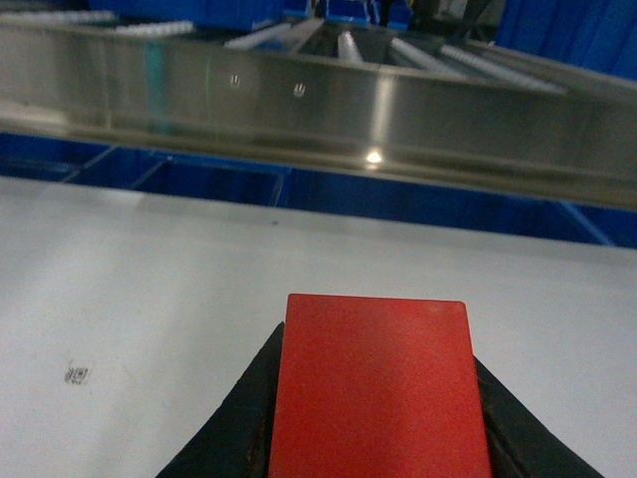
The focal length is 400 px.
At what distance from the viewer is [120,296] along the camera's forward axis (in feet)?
1.242

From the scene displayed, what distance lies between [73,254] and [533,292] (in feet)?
1.636

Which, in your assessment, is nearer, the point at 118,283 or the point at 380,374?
the point at 380,374

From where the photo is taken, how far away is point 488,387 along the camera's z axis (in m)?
0.074

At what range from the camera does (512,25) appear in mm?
1047

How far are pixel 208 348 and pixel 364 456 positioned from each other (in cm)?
30.3

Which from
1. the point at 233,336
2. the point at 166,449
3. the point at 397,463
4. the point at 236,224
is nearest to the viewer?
the point at 397,463

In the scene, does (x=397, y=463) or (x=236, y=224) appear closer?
(x=397, y=463)

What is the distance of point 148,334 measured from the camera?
34.8 centimetres

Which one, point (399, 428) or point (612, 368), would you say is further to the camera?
point (612, 368)

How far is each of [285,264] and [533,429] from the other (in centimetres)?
37.6

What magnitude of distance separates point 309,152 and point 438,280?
199mm

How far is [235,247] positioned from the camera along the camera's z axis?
0.448 m

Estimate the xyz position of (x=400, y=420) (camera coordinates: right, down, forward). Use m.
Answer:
(0.014, 0.031, 0.067)

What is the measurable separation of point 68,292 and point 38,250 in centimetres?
7.8

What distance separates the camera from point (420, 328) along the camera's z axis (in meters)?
0.074

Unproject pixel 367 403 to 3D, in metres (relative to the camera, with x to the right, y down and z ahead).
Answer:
(0.008, 0.028, 0.068)

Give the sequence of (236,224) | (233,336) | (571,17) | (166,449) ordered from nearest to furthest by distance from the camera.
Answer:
(166,449) → (233,336) → (236,224) → (571,17)

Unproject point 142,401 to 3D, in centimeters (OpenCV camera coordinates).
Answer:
(-13.2, 12.2, 30.0)

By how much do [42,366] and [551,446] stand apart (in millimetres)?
362

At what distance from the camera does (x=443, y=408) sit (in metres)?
0.068

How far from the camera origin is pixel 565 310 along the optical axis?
1.426 ft

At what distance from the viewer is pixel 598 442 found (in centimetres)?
31.6
